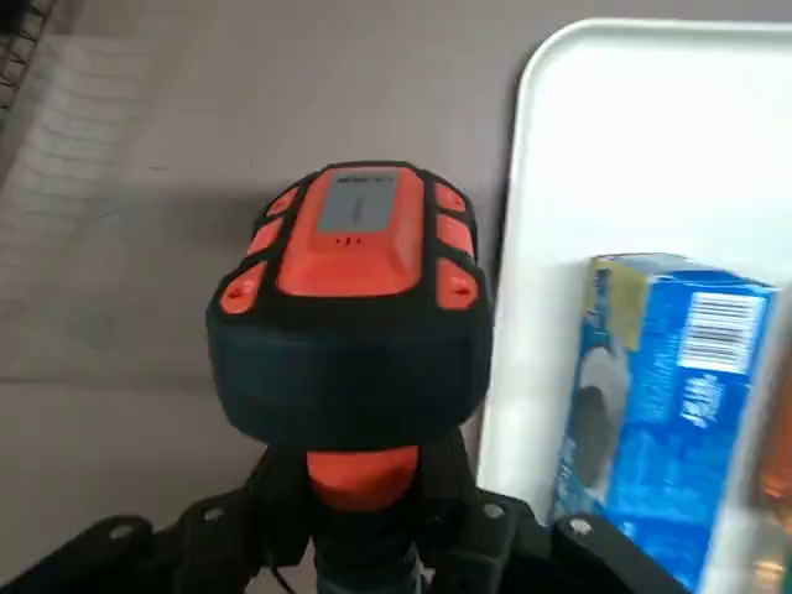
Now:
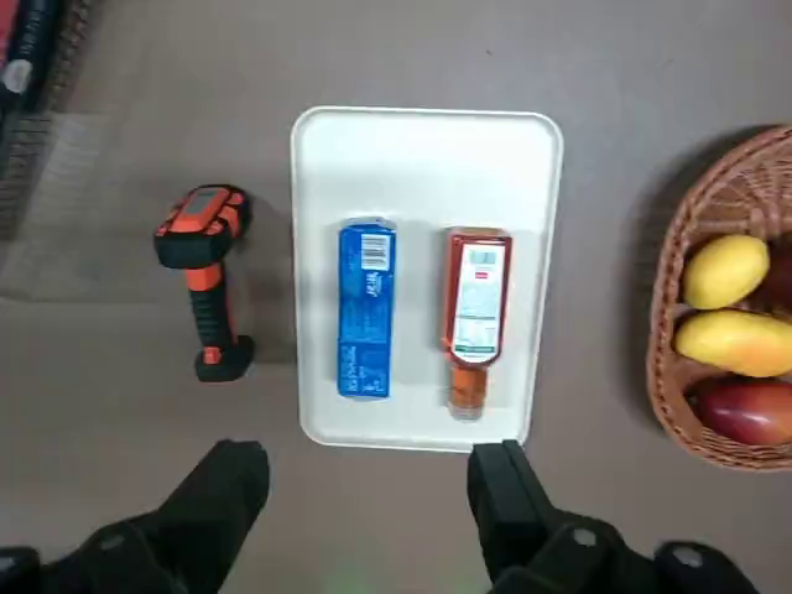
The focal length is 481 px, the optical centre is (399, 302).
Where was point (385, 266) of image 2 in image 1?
[738, 365]
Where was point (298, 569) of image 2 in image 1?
out of view
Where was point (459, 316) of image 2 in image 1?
out of view
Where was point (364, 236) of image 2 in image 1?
[699, 298]
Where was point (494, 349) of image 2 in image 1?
out of view
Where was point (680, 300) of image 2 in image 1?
out of view
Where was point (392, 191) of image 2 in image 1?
[705, 204]
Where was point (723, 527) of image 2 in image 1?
out of view
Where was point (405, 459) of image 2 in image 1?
out of view
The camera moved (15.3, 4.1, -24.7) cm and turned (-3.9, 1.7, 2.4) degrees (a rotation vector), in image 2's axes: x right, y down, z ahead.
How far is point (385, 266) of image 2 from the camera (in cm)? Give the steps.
Match in image 1: (738, 365)
Lens distortion: small
Corrected for the turn = (738, 365) rotated by (3.9, -1.7, -2.4) degrees = (717, 317)
Parallax in x = 717 − 385 = 332 px
Pixels from centre = 717 − 399 = 318 px
Depth = (focal length × move right − pixels from centre × move ahead) ÷ parallax = (481 × 15.3 − 318 × (-24.7)) ÷ 332 = (7359.3 − (-7854.6)) ÷ 332 = 15213.9 ÷ 332 = 45.8 cm
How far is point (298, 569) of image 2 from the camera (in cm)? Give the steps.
Match in image 1: out of view, so can't triangulate
Depth by eye ≈ 64.3 cm
